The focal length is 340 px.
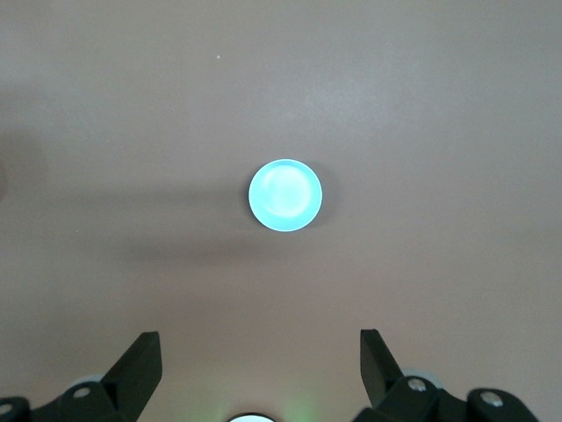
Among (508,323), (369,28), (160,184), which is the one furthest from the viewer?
(508,323)

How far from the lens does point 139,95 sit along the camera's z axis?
0.556m

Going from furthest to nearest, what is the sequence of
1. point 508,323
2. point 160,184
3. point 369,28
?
1. point 508,323
2. point 160,184
3. point 369,28

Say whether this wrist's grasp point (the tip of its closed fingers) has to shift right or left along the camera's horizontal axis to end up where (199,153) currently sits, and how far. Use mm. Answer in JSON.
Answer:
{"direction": "left", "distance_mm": 131}

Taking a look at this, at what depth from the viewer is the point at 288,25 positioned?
0.532m

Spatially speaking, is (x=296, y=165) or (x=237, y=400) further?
(x=237, y=400)

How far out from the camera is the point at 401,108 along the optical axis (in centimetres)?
55.8

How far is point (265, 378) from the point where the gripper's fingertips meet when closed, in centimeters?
57.1

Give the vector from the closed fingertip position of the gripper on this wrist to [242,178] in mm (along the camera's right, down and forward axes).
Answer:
(-59, -117, 421)

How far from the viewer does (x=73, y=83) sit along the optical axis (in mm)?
552

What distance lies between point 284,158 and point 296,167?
32 mm

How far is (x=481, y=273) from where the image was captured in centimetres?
61.9

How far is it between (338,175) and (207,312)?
1.147 feet

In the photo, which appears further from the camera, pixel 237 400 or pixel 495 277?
pixel 237 400

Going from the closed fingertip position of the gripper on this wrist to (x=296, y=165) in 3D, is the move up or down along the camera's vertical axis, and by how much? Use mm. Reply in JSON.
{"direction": "up", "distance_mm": 136}

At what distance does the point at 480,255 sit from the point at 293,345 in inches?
15.13

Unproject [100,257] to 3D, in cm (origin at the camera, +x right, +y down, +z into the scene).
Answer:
(-33.3, 8.2, 61.5)

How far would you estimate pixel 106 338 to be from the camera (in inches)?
25.58

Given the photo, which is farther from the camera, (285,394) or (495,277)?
(285,394)

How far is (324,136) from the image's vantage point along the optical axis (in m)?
0.569

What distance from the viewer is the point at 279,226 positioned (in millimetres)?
572

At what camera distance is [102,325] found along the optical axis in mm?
644

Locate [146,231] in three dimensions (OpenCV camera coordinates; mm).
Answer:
(-244, 34, 605)

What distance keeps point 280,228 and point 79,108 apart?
390 millimetres

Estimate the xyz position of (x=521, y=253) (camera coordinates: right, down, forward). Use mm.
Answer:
(431, 75, 610)

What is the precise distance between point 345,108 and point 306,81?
78 mm

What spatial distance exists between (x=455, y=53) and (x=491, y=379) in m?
0.614
